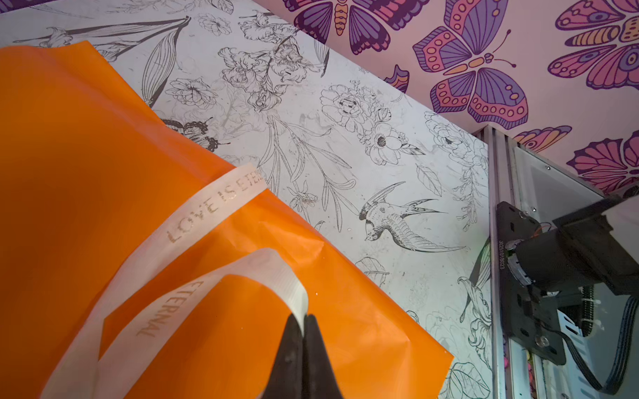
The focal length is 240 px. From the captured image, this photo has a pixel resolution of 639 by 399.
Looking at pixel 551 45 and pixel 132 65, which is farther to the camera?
pixel 551 45

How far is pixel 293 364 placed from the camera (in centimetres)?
6.8

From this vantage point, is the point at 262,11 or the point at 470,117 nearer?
the point at 262,11

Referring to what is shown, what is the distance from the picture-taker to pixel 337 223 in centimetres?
29.0

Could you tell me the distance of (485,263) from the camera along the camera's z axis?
34.0 cm

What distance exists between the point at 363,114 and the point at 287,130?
152 mm

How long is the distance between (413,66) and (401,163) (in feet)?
0.84

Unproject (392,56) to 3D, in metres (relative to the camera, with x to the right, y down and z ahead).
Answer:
(0.155, -0.287, 0.515)

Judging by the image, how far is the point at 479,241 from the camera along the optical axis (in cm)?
35.8

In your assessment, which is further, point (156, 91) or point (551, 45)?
point (551, 45)

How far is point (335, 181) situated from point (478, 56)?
0.39m

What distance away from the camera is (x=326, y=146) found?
0.35m

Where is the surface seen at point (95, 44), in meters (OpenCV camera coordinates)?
(-0.305, -0.198, 0.294)

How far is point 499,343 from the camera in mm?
287

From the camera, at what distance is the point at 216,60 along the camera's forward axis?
35.7 cm

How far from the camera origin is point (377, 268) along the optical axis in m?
0.28

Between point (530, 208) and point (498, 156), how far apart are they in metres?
0.11

